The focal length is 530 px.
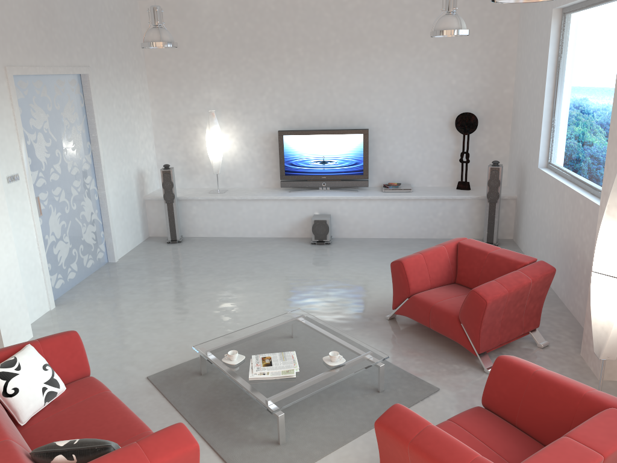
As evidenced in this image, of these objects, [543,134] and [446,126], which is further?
[446,126]

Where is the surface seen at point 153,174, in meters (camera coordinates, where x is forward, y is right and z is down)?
(8.55, -2.48, -0.91)

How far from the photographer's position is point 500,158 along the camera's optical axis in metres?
8.00

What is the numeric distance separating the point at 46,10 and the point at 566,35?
18.7 ft

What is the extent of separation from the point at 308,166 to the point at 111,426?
18.1 feet

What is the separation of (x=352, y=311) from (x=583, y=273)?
7.38ft

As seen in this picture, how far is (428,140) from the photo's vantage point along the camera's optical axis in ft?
26.4

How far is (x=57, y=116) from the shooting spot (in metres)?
6.13

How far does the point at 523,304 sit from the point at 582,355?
2.17ft

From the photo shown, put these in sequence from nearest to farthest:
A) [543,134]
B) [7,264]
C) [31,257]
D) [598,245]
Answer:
[598,245] → [7,264] → [31,257] → [543,134]

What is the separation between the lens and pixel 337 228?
8004 mm

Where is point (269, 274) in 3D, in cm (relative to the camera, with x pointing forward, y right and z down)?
(667, -49, 54)

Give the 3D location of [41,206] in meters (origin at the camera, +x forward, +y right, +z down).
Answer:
(5.84, -2.92, -0.27)

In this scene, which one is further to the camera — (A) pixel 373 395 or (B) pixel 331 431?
(A) pixel 373 395

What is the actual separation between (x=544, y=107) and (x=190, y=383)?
16.5 feet

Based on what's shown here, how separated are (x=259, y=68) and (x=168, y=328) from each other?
442cm

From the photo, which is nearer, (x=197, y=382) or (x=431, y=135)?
(x=197, y=382)

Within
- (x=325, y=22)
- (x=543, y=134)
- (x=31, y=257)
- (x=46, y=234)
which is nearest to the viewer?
(x=31, y=257)

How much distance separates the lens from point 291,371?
154 inches

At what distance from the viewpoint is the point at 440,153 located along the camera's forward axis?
26.5 ft

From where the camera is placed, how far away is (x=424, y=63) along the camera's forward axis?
7.74 metres

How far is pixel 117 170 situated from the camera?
7.37 metres

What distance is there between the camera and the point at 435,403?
4.02 m
